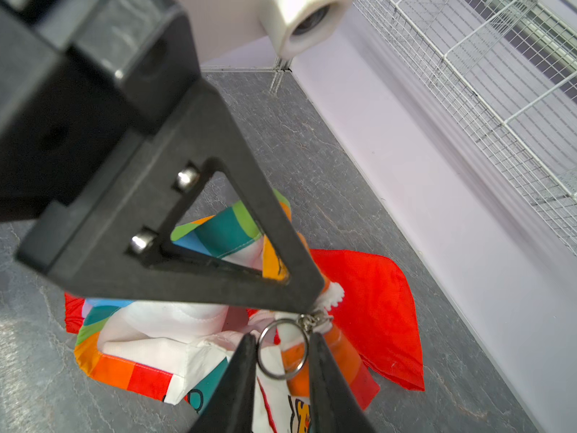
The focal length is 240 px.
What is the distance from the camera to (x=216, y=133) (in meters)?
0.069

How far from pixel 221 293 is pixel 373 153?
644 millimetres

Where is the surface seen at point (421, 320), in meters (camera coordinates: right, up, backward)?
(0.275, -0.200, -0.519)

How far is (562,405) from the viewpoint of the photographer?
508mm

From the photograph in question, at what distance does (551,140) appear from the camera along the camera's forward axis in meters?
0.406

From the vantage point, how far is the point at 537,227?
457 mm

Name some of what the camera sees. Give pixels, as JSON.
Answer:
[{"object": "metal pull ring", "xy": [281, 377]}]

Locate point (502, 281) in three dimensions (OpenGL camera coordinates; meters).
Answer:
(0.440, -0.124, -0.519)

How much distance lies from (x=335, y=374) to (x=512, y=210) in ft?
1.898

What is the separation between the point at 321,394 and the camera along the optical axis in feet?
0.225

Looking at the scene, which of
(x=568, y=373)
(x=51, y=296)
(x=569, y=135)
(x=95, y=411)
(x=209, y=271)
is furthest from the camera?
(x=568, y=373)

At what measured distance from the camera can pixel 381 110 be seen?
1.980 feet

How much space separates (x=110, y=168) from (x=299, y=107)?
68.4cm

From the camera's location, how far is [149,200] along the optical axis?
6.5 centimetres

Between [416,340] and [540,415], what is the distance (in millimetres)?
361

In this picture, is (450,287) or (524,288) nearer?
(524,288)

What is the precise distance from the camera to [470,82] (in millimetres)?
454

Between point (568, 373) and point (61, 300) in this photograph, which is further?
point (568, 373)
